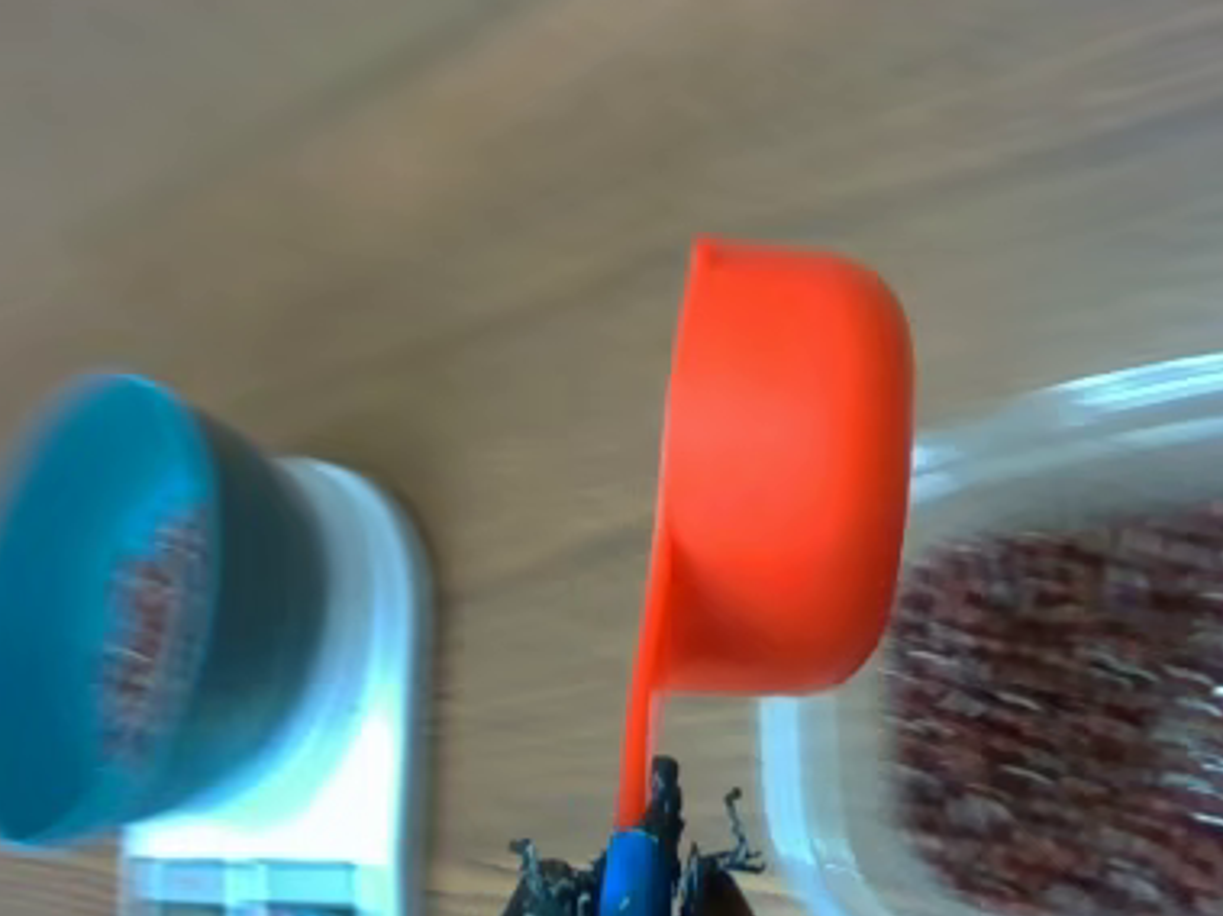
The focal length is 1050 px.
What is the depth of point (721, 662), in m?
0.13
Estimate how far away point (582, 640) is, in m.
0.36
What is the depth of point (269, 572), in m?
0.34
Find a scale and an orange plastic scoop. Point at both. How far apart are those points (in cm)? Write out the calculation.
Scale: pixel (266, 875), depth ≈ 39.5 cm
Orange plastic scoop: pixel (788, 401), depth ≈ 12.1 cm
Difference across the image ≈ 21.9 cm
Depth difference = 39.5 − 12.1 = 27.4 cm
Straight-line distance = √(difference across the image² + depth difference²) = √(21.9² + 27.4²) = 35.1 cm
